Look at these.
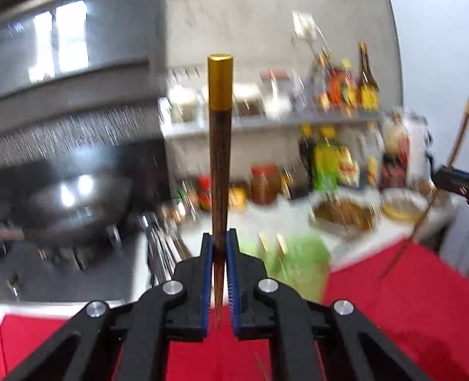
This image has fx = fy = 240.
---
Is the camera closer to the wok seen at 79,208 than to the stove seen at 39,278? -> No
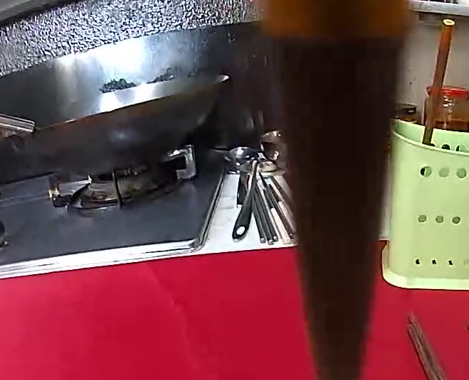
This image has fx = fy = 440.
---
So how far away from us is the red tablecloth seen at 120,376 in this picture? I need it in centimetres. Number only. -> 29.5
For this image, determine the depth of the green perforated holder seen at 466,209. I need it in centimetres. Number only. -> 31.9
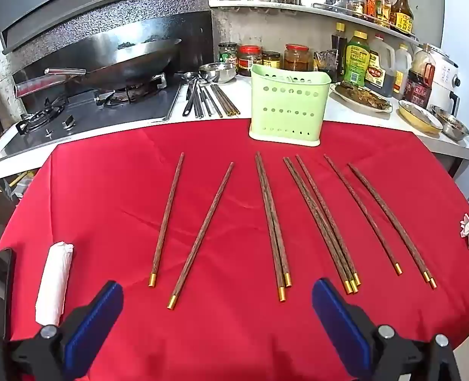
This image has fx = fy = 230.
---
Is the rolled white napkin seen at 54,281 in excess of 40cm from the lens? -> No
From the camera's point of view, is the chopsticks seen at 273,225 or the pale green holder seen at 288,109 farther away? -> pale green holder
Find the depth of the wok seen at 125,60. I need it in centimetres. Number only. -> 46.2
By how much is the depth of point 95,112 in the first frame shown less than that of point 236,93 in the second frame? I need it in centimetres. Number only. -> 21.5
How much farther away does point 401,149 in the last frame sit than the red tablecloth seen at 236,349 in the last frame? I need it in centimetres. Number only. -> 26.8
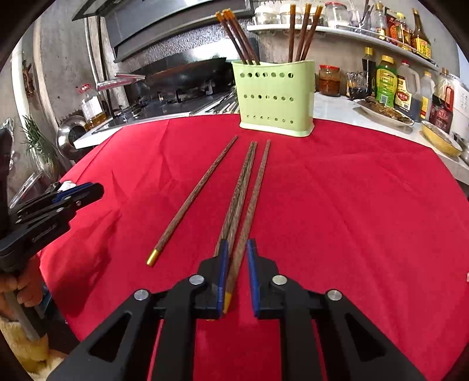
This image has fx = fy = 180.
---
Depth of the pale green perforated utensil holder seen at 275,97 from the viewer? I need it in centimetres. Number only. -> 26.4
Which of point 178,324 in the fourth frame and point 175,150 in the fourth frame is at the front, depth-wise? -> point 178,324 in the fourth frame
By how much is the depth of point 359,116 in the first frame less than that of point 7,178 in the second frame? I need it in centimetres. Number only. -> 18.5
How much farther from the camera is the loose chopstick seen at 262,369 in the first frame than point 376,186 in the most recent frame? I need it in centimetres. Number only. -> 10.0
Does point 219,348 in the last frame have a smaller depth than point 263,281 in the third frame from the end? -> Yes
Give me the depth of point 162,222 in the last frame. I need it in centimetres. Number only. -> 18.3
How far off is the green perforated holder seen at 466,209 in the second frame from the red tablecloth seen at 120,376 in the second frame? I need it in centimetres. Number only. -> 30.0
